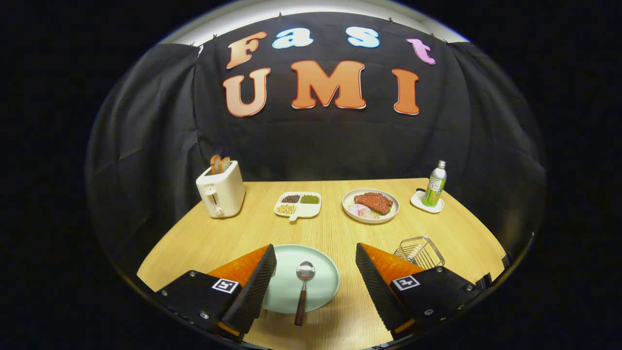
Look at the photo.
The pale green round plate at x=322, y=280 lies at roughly 26.5 cm from the camera.
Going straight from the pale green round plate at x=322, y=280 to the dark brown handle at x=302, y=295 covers 5.9 cm.
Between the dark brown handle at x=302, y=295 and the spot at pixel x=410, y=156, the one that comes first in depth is the dark brown handle at x=302, y=295.
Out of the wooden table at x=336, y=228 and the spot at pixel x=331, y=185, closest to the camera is the wooden table at x=336, y=228.
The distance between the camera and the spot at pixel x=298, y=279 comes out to 26.9 cm.
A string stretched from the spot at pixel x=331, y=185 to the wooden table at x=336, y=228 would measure 30.6 cm.
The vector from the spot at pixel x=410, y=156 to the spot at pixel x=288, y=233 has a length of 75.2 cm.
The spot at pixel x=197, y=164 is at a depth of 79.7 cm.
